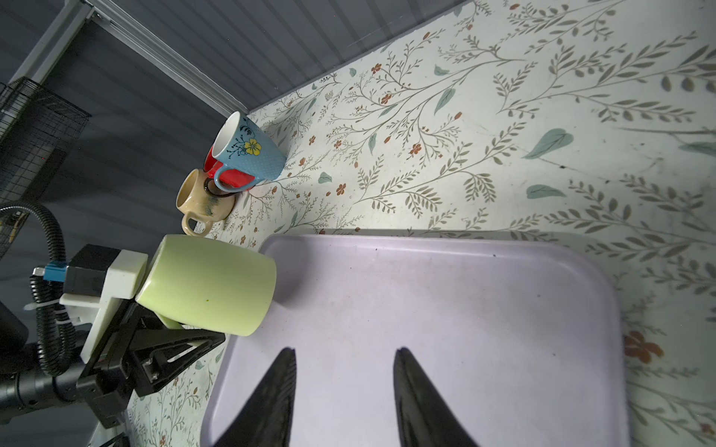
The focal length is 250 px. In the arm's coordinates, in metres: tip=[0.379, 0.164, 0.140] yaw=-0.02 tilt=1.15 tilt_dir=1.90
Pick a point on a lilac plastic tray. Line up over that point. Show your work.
Lilac plastic tray: pixel (503, 314)
Going straight down, the gripper lands at: (450, 372)
Offset right in the image ~ 0.044 m
Offset up in the image ~ 0.031 m
Image right, in the arm's axes = (cos(yaw), sin(yaw)) = (cos(-0.02), sin(-0.02)) = (1.000, -0.020)
Image up, in the arm's axes = (-sin(yaw), cos(yaw)) = (0.020, 1.000)
Move = offset right * image right + offset up * image up = 0.044 * (1.000, -0.020) + 0.031 * (0.020, 1.000) = (0.045, 0.030) m
Target = tip + move = (0.379, 0.164) + (0.045, 0.030) = (0.424, 0.194) m
Length of the move = sqrt(0.045**2 + 0.030**2) = 0.054 m
Lined up before moving (within 0.02 m)? 0.054 >= 0.02, so no
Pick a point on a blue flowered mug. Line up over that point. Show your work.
Blue flowered mug: pixel (247, 152)
Going straight down, the gripper lands at: (450, 372)
Offset right in the image ~ -0.232 m
Offset up in the image ~ 0.293 m
Image right, in the arm's axes = (cos(yaw), sin(yaw)) = (cos(-0.02), sin(-0.02)) = (1.000, -0.020)
Image up, in the arm's axes = (-sin(yaw), cos(yaw)) = (0.020, 1.000)
Move = offset right * image right + offset up * image up = -0.232 * (1.000, -0.020) + 0.293 * (0.020, 1.000) = (-0.226, 0.298) m
Target = tip + move = (0.379, 0.164) + (-0.226, 0.298) = (0.153, 0.462) m
Length of the move = sqrt((-0.226)**2 + 0.298**2) = 0.374 m
Lined up before moving (within 0.02 m)? 0.374 >= 0.02, so no
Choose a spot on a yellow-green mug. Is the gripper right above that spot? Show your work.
Yellow-green mug: pixel (210, 283)
Going straight down, the gripper lands at: (450, 372)
Offset right in the image ~ -0.163 m
Offset up in the image ~ 0.068 m
Image right, in the arm's axes = (cos(yaw), sin(yaw)) = (cos(-0.02), sin(-0.02)) = (1.000, -0.020)
Image up, in the arm's axes = (-sin(yaw), cos(yaw)) = (0.020, 1.000)
Move = offset right * image right + offset up * image up = -0.163 * (1.000, -0.020) + 0.068 * (0.020, 1.000) = (-0.162, 0.071) m
Target = tip + move = (0.379, 0.164) + (-0.162, 0.071) = (0.217, 0.235) m
Length of the move = sqrt((-0.162)**2 + 0.071**2) = 0.177 m
Lined up (within 0.02 m)? 0.177 >= 0.02, so no
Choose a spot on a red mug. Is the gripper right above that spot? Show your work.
Red mug: pixel (237, 179)
Going straight down, the gripper lands at: (450, 372)
Offset right in the image ~ -0.291 m
Offset up in the image ~ 0.287 m
Image right, in the arm's axes = (cos(yaw), sin(yaw)) = (cos(-0.02), sin(-0.02)) = (1.000, -0.020)
Image up, in the arm's axes = (-sin(yaw), cos(yaw)) = (0.020, 1.000)
Move = offset right * image right + offset up * image up = -0.291 * (1.000, -0.020) + 0.287 * (0.020, 1.000) = (-0.285, 0.293) m
Target = tip + move = (0.379, 0.164) + (-0.285, 0.293) = (0.094, 0.457) m
Length of the move = sqrt((-0.285)**2 + 0.293**2) = 0.409 m
Lined up (within 0.02 m)? 0.409 >= 0.02, so no
